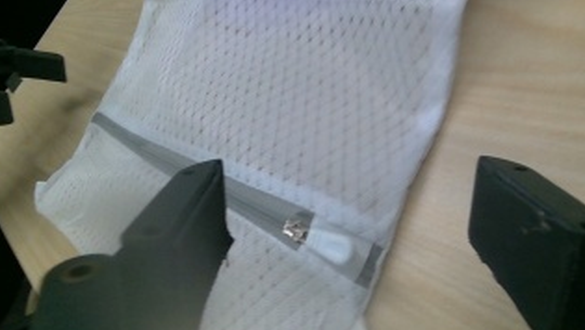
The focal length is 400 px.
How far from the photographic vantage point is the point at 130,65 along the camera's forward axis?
1.117 feet

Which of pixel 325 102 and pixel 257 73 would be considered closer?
pixel 325 102

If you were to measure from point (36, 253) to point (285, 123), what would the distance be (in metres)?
0.232

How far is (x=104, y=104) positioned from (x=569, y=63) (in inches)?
12.82

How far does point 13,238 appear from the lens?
13.36 inches

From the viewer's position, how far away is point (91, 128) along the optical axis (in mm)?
336

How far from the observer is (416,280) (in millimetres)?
146

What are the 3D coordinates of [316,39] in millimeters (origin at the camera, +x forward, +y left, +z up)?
(210, -13, 66)

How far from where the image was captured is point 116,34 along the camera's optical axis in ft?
1.277

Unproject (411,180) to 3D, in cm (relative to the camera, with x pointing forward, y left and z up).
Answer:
(15.9, -4.8, -0.6)

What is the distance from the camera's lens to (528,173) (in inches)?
3.30

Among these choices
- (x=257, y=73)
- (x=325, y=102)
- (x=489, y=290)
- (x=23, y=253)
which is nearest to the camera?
(x=489, y=290)

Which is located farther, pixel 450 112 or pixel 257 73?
pixel 257 73

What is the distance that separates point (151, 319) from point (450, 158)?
12.3 cm

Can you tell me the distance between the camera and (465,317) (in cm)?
13.3

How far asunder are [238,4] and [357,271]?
18.8cm

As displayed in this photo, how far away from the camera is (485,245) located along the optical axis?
0.090 meters

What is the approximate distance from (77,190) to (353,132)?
231 millimetres

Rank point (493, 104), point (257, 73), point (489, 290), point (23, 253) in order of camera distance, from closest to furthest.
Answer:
point (489, 290) → point (493, 104) → point (257, 73) → point (23, 253)

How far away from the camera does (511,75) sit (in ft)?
0.497

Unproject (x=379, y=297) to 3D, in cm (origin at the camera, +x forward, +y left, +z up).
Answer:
(15.1, -3.3, -5.0)

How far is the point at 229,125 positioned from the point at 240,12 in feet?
0.260

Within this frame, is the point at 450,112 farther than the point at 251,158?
No
